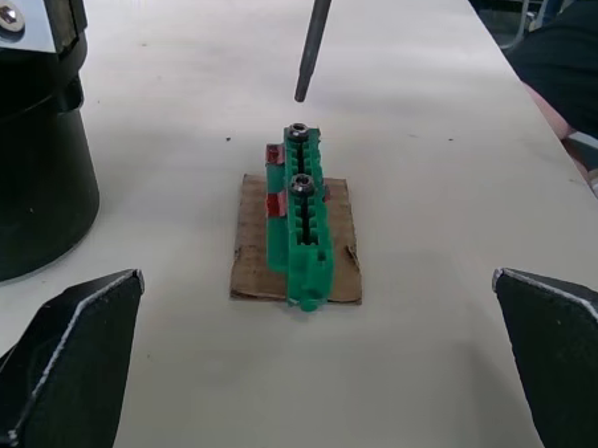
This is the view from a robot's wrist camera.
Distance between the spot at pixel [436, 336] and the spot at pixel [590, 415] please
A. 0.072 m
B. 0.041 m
B
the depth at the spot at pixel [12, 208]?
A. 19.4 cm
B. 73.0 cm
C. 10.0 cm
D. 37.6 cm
C
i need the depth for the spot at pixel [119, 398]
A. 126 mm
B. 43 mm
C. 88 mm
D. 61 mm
C
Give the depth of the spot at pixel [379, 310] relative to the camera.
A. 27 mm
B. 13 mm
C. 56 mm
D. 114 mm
D
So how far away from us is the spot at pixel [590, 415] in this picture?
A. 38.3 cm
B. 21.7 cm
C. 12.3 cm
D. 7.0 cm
D
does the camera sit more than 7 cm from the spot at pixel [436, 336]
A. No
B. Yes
B
